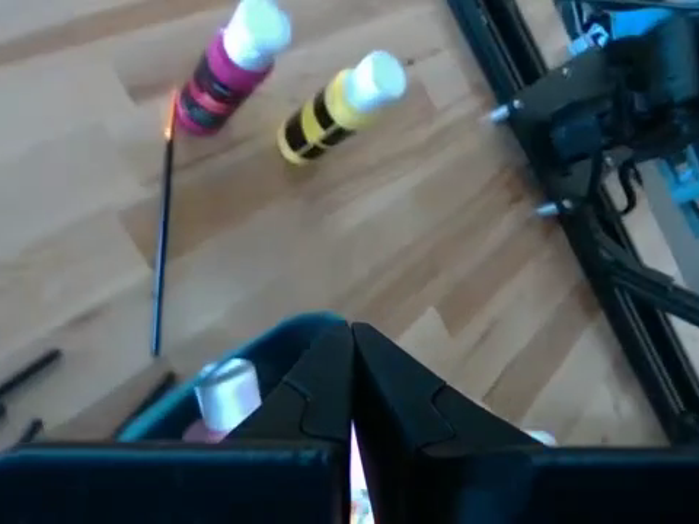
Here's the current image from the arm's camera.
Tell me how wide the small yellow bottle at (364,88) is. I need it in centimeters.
Close to 3.0 centimeters.

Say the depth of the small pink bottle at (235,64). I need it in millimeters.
I'd estimate 231 millimeters.

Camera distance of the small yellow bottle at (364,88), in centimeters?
About 25.3 centimeters.

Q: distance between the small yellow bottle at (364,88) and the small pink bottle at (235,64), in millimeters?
70 millimeters or so.

